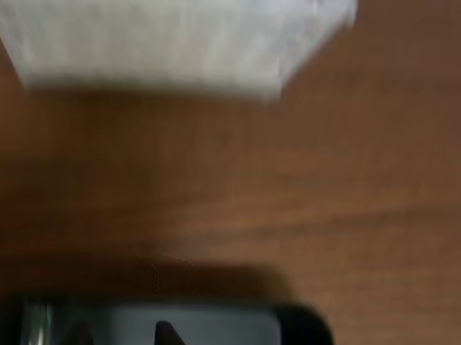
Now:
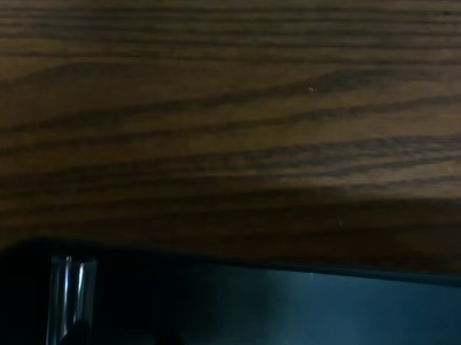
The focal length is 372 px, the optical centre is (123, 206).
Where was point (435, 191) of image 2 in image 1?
[238, 263]
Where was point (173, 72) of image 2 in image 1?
[96, 197]
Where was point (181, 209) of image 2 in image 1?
[102, 277]
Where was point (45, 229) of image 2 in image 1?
[18, 292]
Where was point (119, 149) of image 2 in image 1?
[65, 242]
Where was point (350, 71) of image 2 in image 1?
[192, 198]
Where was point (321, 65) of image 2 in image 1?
[177, 195]
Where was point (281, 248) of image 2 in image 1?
[160, 298]
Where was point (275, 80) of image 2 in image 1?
[153, 203]
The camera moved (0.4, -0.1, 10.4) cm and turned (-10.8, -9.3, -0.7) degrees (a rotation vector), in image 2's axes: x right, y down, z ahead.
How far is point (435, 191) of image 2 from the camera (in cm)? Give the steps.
Match in image 1: (238, 263)
Lens distortion: small
Corrected for the turn = (238, 263) rotated by (10.8, 9.3, 0.7) degrees = (306, 196)
Disparity in x = 306 - 435 = -129 px
Pixels from centre = 306 - 123 = 183 px
Depth = (focal length × move right - pixels from centre × move ahead) / disparity = (372 × 0.4 - 183 × 10.4) / (-129) = (148.8 - 1903.2) / (-129) = -1754.4 / (-129) = 13.6 cm
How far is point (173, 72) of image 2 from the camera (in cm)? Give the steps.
Match in image 1: (96, 197)
Lens distortion: small
Corrected for the turn = (96, 197) rotated by (10.8, 9.3, 0.7) degrees = (157, 125)
Disparity in y = 125 - 72 = 53 px
Pixels from centre = 125 - 206 = -81 px
Depth = (focal length × move down - pixels from centre × move ahead) / disparity = (372 × (-0.1) - (-81) × 10.4) / 53 = (-37.2 - (-842.4)) / 53 = 805.2 / 53 = 15.2 cm
